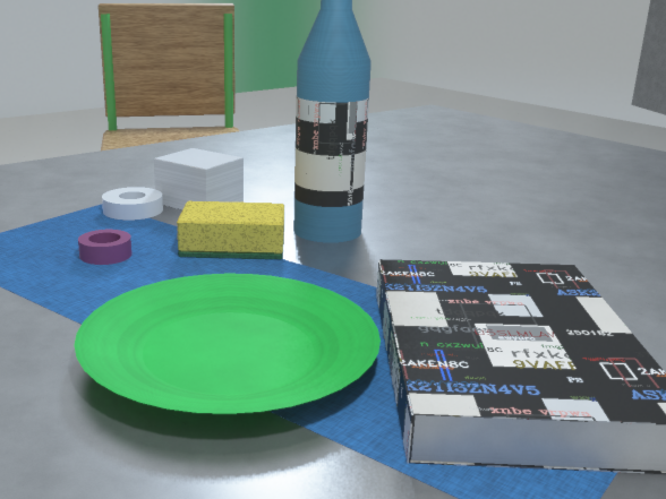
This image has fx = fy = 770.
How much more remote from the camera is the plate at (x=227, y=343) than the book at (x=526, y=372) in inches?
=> approximately 3.3 inches
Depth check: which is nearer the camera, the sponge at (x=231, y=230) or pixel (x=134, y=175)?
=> the sponge at (x=231, y=230)
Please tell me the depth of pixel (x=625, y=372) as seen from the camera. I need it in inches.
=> approximately 20.4 inches
